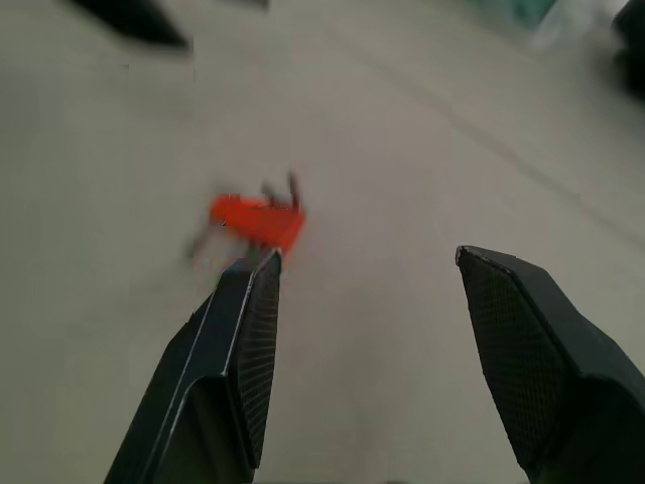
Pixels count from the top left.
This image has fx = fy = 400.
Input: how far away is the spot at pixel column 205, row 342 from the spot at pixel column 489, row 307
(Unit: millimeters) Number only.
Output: 57
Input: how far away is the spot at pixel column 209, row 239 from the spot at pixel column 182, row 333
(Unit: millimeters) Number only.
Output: 143
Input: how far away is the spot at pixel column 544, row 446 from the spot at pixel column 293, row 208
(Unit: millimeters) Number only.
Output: 176
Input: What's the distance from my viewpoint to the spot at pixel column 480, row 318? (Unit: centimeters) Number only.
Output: 8.8
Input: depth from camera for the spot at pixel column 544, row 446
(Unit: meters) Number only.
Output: 0.063
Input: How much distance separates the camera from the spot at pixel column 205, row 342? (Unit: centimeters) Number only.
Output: 6.3
